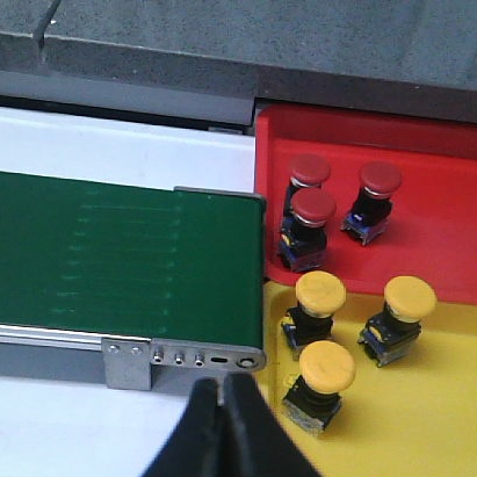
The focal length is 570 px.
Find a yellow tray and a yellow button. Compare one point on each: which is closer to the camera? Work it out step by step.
Yellow tray: at (460, 446), depth: about 43.2 cm
Yellow button: at (325, 362), depth: about 38.3 cm
Compare the depths: 38.3 < 43.2
Answer: yellow button
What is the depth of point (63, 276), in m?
0.416
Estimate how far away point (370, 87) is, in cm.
58.4
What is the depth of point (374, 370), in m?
0.469
